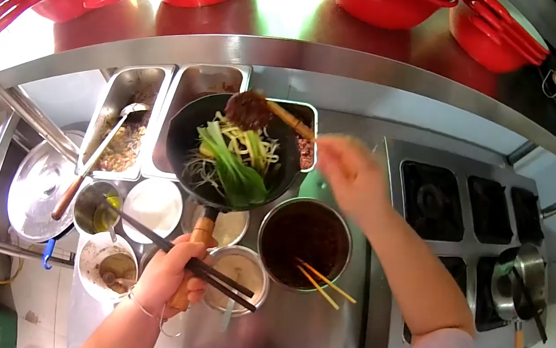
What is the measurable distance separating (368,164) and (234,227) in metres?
0.364

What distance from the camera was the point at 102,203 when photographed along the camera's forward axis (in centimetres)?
58.9

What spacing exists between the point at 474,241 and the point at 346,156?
52.5 cm

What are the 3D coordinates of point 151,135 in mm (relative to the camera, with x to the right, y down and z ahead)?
(-264, -88, 535)

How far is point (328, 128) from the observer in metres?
0.784

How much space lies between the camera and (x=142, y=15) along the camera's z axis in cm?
28.7

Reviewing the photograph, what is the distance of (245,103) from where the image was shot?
375mm

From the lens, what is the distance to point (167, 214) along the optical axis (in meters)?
0.572

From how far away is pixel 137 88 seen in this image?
2.273 feet

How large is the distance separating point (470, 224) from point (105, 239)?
87.4 cm

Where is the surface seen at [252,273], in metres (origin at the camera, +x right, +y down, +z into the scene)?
(-0.051, 0.207, 0.546)

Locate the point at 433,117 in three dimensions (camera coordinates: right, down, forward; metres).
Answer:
(0.464, -0.179, 0.711)

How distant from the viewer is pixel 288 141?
48.5 cm

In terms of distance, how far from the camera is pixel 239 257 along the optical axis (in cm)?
56.5

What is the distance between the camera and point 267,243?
59.6 cm
